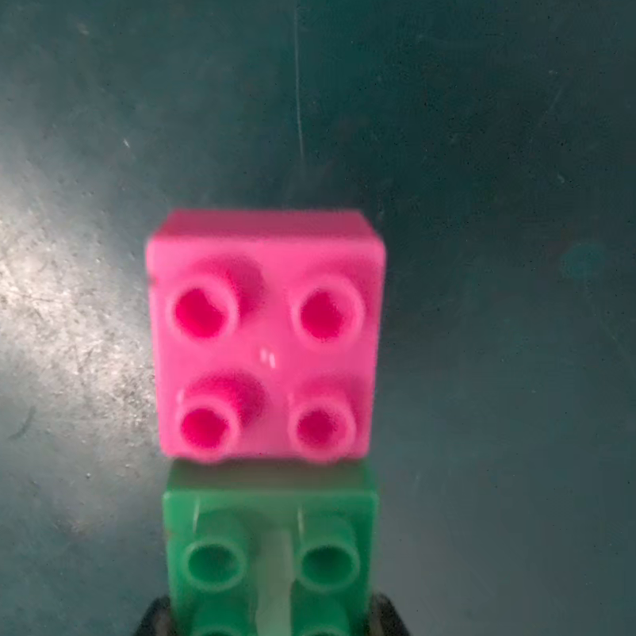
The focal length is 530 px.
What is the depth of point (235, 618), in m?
0.08
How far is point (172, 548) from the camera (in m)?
0.08
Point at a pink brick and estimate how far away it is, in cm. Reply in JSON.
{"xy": [262, 281], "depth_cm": 7.7}
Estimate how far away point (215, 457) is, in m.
0.08
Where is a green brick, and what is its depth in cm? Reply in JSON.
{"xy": [267, 526], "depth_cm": 8.1}
